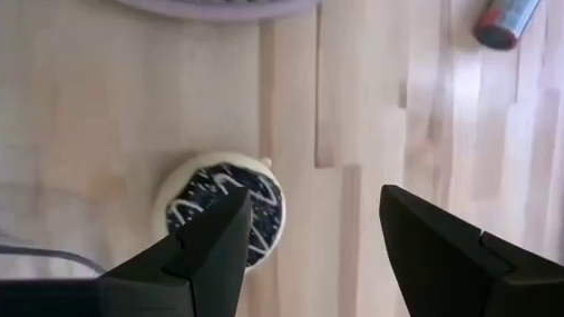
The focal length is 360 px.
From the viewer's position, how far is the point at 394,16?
0.282 metres

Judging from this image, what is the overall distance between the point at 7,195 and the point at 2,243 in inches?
1.07

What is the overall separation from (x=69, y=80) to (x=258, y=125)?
11.6 cm

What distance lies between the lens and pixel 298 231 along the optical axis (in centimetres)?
28.0

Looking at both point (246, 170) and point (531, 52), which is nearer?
point (246, 170)

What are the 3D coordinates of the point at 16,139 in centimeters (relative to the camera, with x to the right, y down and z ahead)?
(-14.4, -1.0, 19.8)

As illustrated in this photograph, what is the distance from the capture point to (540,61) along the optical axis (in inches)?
14.31

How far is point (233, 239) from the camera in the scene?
87 millimetres

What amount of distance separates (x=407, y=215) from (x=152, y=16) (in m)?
0.193

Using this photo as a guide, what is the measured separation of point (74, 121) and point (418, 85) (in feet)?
0.843

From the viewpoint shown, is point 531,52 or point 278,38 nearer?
point 278,38

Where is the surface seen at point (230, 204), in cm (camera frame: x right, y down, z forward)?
(-1.3, 1.2, 9.3)

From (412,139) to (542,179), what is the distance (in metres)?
0.202

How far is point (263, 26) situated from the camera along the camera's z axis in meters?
0.242

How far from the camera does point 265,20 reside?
24.1 centimetres

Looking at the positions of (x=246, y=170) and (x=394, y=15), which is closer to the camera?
(x=246, y=170)

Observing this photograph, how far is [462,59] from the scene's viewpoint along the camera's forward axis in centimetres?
32.0

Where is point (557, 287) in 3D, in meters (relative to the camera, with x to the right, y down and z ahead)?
(0.035, 0.016, 0.046)

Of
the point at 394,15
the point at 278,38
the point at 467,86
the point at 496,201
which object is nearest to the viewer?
the point at 278,38

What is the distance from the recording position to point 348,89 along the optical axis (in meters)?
0.277

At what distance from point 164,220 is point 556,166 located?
428 mm

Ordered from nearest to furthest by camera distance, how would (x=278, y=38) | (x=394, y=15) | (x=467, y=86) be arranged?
1. (x=278, y=38)
2. (x=394, y=15)
3. (x=467, y=86)

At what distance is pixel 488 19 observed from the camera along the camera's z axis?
0.301 metres
